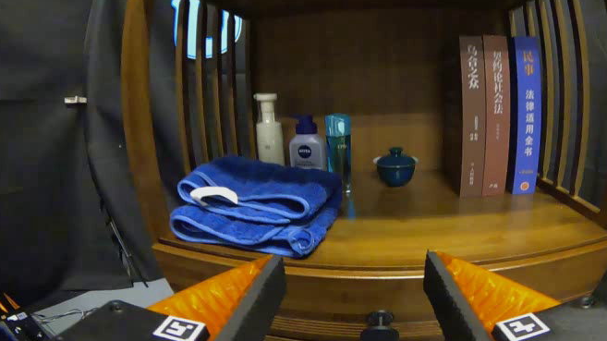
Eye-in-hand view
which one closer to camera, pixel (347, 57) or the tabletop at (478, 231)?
the tabletop at (478, 231)
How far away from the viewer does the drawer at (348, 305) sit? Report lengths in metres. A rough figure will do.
0.27 m
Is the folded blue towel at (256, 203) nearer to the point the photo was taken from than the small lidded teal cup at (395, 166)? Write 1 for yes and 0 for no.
1
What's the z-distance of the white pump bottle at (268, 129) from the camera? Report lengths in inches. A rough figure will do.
20 in
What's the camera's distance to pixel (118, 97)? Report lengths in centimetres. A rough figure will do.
102 cm
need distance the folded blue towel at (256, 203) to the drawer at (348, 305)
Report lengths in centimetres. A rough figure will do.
16 cm
